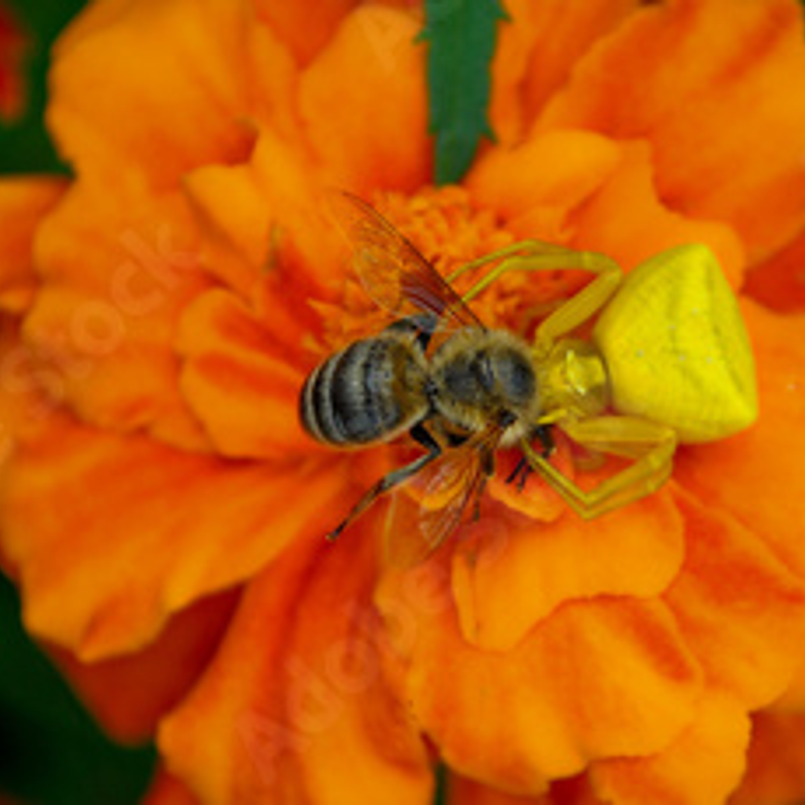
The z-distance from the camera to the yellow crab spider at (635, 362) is 125 mm.
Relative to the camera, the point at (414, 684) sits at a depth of 124 mm.
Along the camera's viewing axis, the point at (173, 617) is 129 mm out.
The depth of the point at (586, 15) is 129 mm.
